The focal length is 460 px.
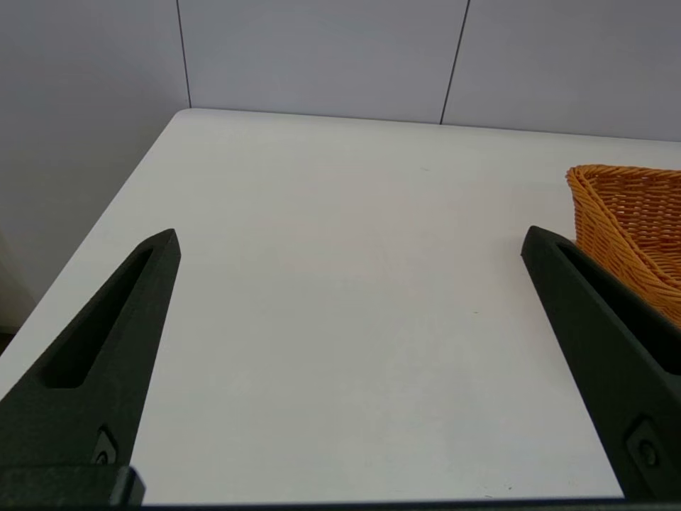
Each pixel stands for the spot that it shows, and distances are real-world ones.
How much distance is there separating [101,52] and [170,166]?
0.686ft

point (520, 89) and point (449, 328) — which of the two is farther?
point (520, 89)

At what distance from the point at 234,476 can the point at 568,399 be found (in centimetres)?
21.6

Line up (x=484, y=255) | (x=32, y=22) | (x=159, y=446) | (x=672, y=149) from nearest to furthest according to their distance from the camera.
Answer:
1. (x=159, y=446)
2. (x=484, y=255)
3. (x=32, y=22)
4. (x=672, y=149)

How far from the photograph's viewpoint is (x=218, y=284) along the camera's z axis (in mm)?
353

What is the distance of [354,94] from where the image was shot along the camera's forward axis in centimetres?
60.1

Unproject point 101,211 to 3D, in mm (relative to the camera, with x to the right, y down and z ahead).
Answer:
(-379, -69, 711)

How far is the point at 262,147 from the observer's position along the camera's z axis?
0.531 metres

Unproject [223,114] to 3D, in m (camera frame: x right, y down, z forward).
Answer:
(-0.152, -0.182, 0.588)

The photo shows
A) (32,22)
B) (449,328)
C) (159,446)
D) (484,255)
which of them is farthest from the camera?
(32,22)

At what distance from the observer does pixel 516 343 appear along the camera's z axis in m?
0.336

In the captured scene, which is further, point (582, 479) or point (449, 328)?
point (449, 328)

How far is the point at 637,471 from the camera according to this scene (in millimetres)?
79

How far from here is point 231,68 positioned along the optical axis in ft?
1.886

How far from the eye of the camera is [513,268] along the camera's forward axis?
0.403 meters

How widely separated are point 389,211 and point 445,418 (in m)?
0.225

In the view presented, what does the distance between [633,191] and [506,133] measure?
0.728ft

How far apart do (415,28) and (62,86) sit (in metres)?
0.455

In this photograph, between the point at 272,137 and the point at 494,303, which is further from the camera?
the point at 272,137

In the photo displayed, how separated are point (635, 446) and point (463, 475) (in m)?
0.198

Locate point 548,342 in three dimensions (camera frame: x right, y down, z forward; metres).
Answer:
(0.152, 0.064, 0.339)

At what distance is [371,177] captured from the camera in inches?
19.85

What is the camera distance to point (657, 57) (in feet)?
1.901
